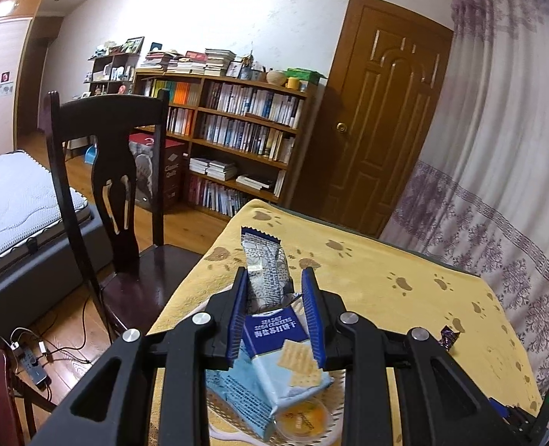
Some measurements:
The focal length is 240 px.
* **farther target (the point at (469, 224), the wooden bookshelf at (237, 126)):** the wooden bookshelf at (237, 126)
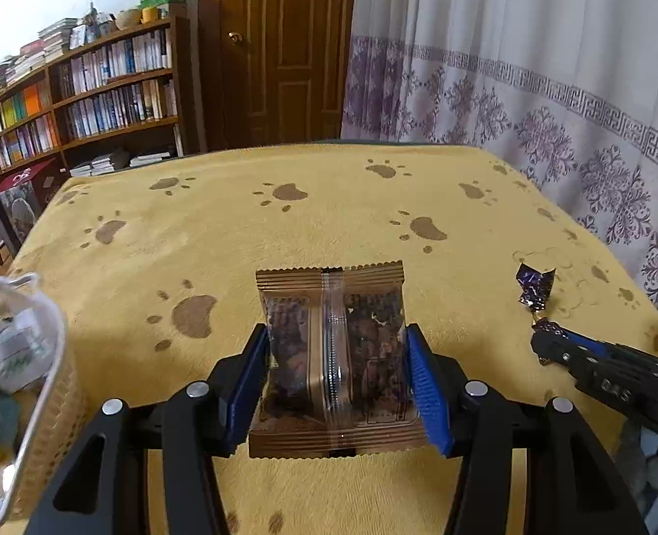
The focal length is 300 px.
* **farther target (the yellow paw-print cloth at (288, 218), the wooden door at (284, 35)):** the wooden door
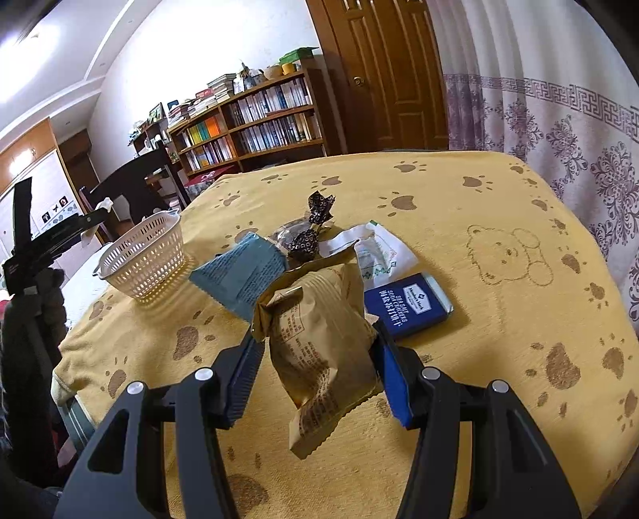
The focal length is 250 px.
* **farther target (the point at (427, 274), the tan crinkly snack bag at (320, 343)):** the point at (427, 274)
